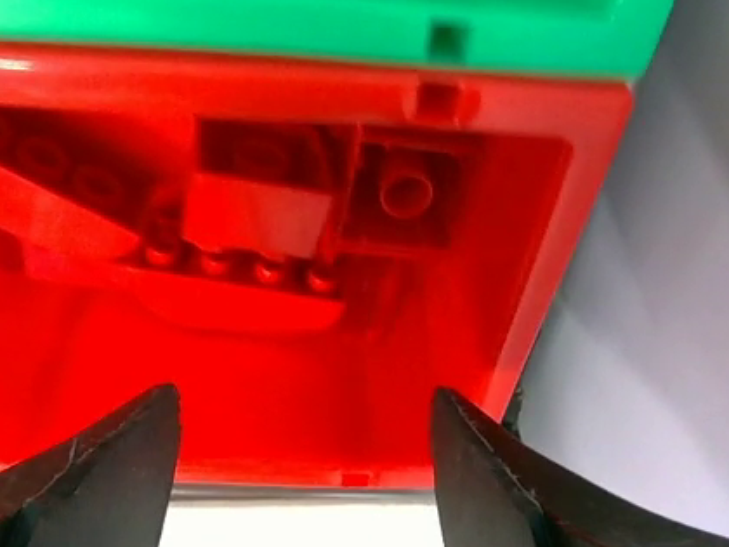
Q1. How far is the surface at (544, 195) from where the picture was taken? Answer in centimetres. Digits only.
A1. 13.6

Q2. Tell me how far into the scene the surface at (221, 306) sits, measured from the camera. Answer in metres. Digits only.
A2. 0.201

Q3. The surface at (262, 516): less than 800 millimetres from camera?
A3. Yes.

